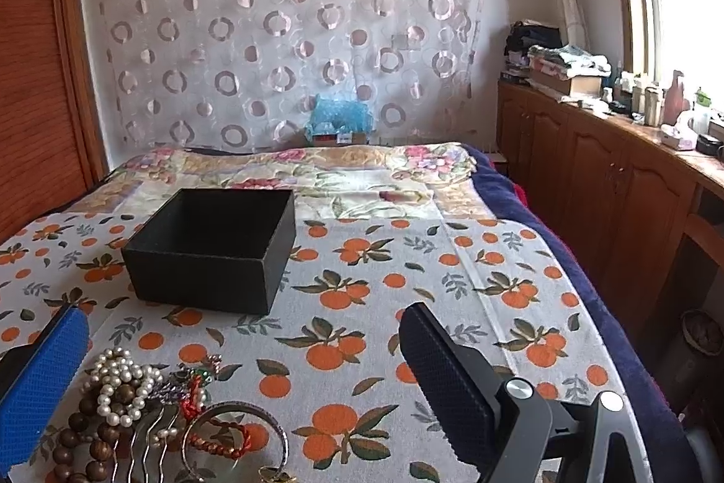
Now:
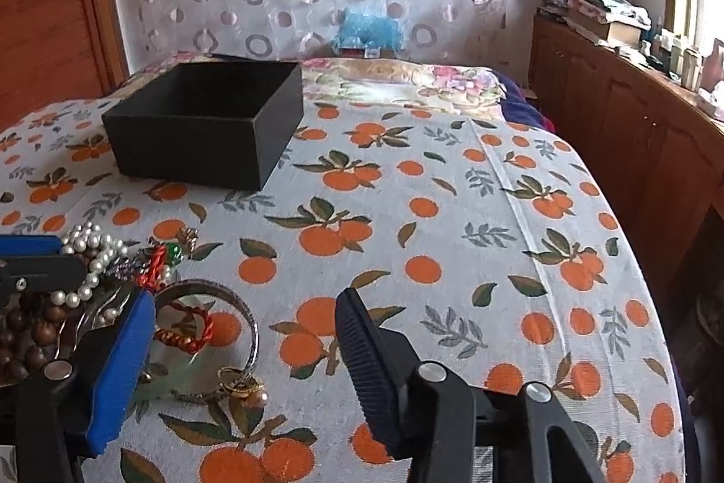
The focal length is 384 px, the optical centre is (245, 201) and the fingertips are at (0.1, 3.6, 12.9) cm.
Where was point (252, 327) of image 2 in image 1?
[280, 434]
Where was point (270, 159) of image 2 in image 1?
[273, 285]
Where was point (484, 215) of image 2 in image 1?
[459, 316]
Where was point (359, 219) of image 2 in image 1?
[354, 334]
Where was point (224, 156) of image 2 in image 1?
[236, 287]
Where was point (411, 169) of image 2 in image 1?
[394, 281]
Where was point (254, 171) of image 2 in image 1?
[263, 300]
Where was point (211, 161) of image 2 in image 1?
[223, 291]
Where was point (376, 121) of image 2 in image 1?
[361, 236]
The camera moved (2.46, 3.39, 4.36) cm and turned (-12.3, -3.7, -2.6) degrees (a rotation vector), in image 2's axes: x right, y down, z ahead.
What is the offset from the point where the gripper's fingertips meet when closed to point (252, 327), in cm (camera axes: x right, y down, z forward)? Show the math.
In image 1: (280, 434)
Lens distortion: too large to triangulate
Depth by eye: about 17.6 cm
Right of the camera: about 0.3 cm
Down from the camera: about 6.0 cm
Offset = (right, down, depth) - fingertips = (0.3, 6.0, 17.6) - (0.1, 3.6, 12.9) = (0.2, 2.4, 4.7) cm
Between the fingers? no
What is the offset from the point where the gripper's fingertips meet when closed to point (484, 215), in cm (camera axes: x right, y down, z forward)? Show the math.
In image 1: (459, 316)
Lens distortion: too large to triangulate
Depth by eye: about 21.9 cm
Right of the camera: about 15.9 cm
Down from the camera: about 0.9 cm
Offset = (right, down, depth) - fingertips = (15.9, 0.9, 21.9) - (0.1, 3.6, 12.9) = (15.8, -2.7, 9.0) cm
Between the fingers? no
